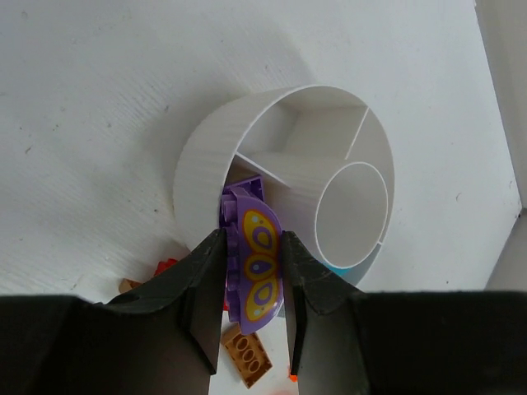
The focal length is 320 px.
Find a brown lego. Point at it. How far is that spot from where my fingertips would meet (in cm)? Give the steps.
Where the fingertips would meet: at (253, 237), depth ≈ 14.9 cm
Brown lego: at (248, 354), depth ≈ 30.0 cm
Forward = object depth − fingertip depth = 30.0 − 14.9 = 15.1 cm
Right of the fingertips ≈ -1.1 cm
Down from the fingertips ≈ 12.6 cm
Distance = √(forward² + right² + down²) = √(15.1² + (-1.1)² + 12.6²) = 19.7 cm
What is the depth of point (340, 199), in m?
0.213
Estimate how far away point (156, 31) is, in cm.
21.4
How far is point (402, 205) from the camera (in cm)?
42.1
